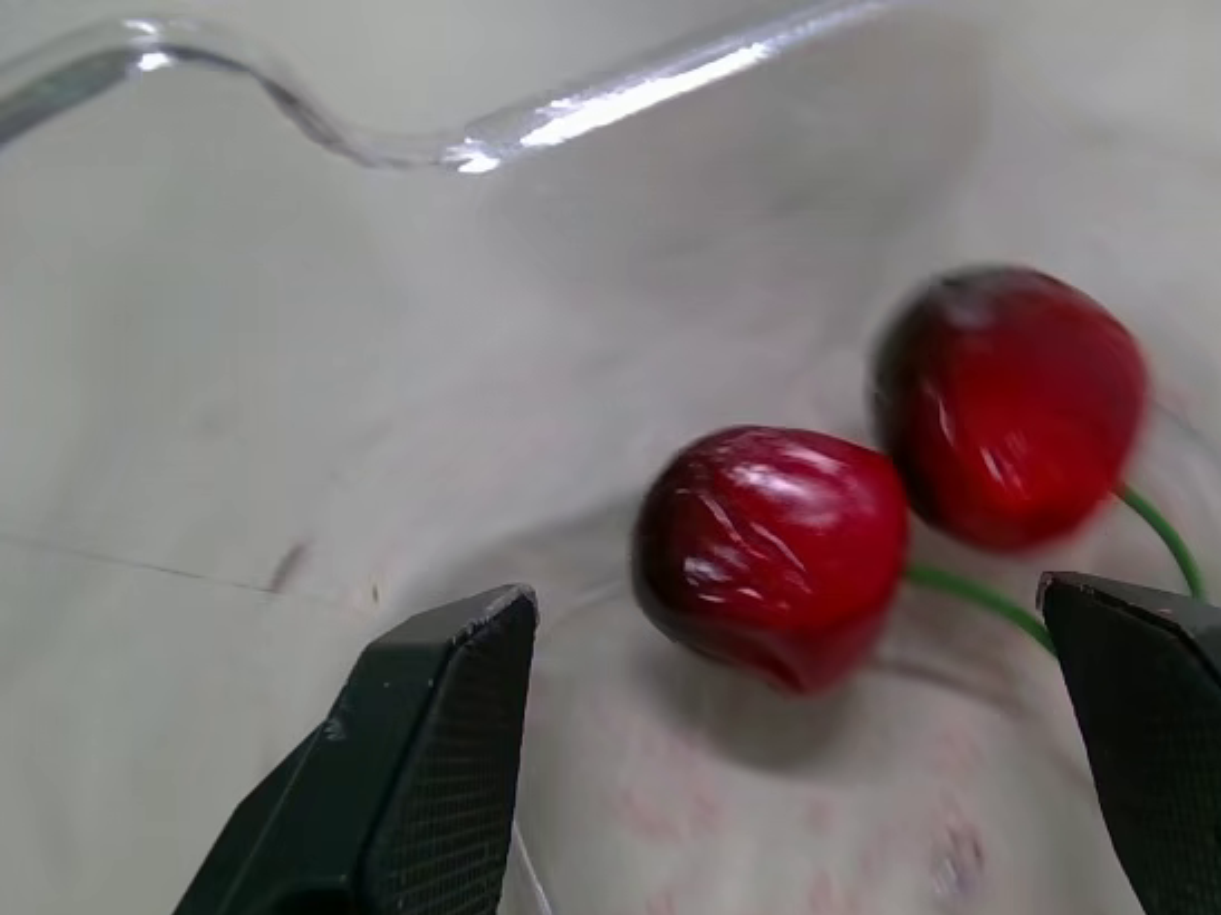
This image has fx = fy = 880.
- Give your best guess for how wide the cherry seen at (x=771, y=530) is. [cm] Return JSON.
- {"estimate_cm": 3.1}
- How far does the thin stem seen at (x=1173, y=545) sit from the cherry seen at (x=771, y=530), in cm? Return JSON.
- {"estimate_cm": 6.5}
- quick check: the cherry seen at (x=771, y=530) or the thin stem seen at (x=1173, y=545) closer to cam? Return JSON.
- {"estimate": "cherry"}
